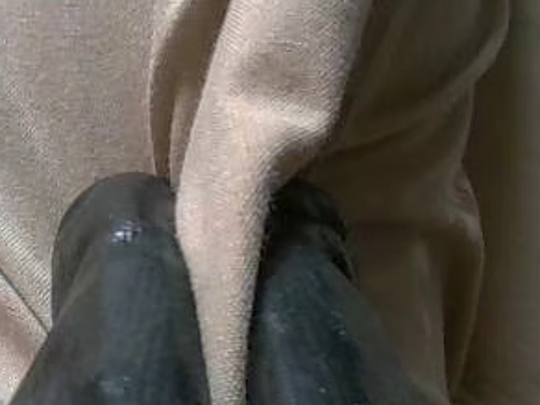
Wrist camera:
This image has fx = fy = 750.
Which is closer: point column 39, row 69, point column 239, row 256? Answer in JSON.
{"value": "point column 239, row 256"}

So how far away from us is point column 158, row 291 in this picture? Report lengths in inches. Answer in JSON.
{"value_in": 2.5}

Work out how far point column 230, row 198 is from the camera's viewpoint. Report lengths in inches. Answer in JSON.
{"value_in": 2.8}

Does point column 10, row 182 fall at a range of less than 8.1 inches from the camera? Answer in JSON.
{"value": true}

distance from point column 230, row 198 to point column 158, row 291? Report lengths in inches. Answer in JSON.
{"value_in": 0.5}

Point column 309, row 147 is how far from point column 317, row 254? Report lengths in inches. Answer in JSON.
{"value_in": 0.5}

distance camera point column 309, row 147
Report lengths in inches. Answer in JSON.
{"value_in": 2.9}

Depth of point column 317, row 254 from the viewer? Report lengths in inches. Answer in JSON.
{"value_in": 2.7}

